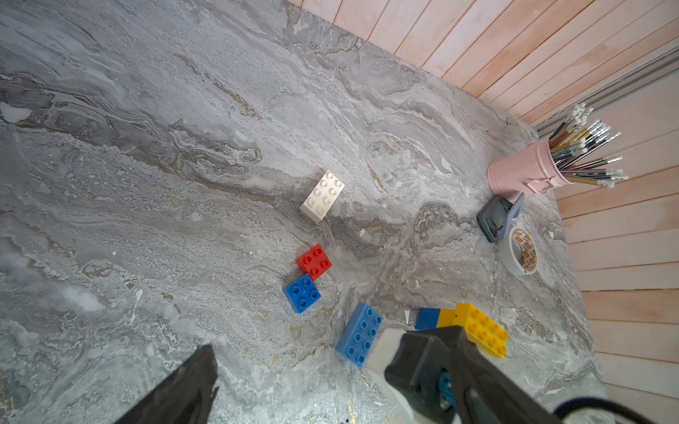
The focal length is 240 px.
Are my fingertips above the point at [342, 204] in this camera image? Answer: No.
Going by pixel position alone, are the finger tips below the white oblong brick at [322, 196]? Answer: Yes.
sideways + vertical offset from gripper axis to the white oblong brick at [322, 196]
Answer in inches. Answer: Go 0.6 inches left and 1.3 inches down.
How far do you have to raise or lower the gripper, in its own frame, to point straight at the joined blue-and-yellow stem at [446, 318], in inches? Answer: Move the gripper 6.1 inches down.
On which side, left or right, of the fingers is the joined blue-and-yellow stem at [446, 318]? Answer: Hmm, right.
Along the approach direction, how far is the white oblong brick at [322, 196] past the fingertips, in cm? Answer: About 23.0 centimeters.
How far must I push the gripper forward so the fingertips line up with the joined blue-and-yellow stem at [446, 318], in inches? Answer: Roughly 6.0 inches ahead of the tips.
